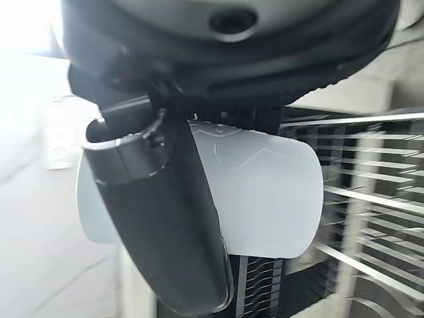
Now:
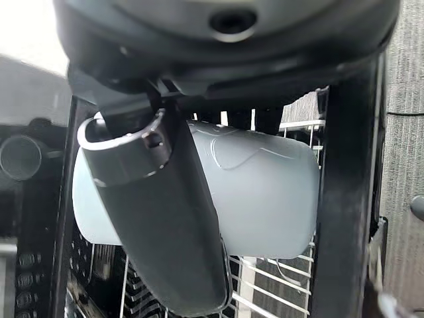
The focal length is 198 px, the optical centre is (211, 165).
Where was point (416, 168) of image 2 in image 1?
out of view
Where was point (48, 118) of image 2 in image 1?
hidden
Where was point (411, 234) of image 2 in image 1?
out of view
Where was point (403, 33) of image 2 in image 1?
out of view
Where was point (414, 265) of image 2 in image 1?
out of view
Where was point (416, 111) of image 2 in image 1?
out of view
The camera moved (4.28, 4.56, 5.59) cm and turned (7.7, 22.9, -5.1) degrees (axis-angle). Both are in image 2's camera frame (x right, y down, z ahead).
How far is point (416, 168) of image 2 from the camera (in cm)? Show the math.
Match in image 1: out of view, so can't triangulate
Estimated depth ≈ 47.8 cm
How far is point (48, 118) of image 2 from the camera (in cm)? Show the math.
Match in image 1: hidden, so can't triangulate
Estimated depth ≈ 25.2 cm
